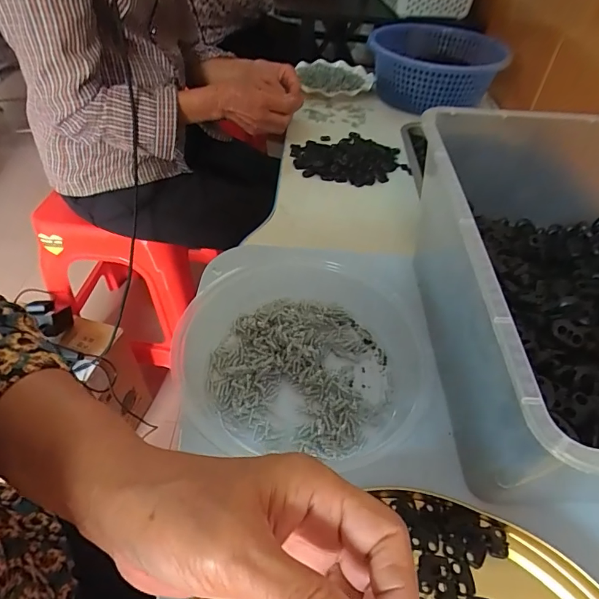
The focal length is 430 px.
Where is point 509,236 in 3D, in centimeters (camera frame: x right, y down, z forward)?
(20.1, -6.0, 41.1)

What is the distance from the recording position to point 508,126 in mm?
371

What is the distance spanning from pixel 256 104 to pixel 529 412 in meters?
0.640

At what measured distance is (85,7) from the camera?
588mm

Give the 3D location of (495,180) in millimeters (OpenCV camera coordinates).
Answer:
(197, -120, 430)

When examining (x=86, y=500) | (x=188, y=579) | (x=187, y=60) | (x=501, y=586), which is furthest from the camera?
(x=187, y=60)

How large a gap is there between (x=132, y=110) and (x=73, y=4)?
142mm

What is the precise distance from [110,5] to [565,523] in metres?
0.786

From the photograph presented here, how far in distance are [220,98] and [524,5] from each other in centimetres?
67.0

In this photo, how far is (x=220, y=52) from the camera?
0.834 meters

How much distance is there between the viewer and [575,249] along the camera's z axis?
413mm

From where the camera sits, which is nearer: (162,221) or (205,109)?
(205,109)

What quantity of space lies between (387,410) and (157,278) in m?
0.691

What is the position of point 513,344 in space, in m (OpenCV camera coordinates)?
(0.103, 0.022, 0.206)

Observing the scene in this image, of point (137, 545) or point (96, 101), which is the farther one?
point (96, 101)

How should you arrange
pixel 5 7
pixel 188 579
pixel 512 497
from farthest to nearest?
pixel 5 7 → pixel 512 497 → pixel 188 579

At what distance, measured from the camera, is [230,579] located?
0.147 metres

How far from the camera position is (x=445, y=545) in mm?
274

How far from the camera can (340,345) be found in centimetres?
36.8

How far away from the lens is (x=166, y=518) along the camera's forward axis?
15.9cm

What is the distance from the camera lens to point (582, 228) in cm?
42.1

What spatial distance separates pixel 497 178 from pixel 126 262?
0.718 m

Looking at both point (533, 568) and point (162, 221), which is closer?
point (533, 568)
